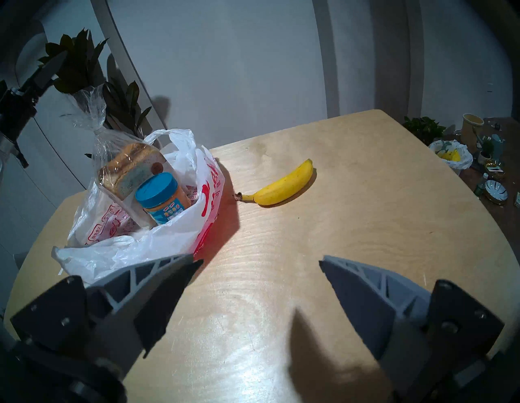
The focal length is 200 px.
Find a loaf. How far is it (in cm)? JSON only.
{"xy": [139, 161], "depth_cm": 33.8}
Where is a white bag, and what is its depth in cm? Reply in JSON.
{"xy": [183, 234], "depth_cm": 26.4}
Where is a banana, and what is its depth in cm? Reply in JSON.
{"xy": [286, 186], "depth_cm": 32.9}
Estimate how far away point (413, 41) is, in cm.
110.1
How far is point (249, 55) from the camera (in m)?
1.288
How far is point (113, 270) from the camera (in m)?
0.240
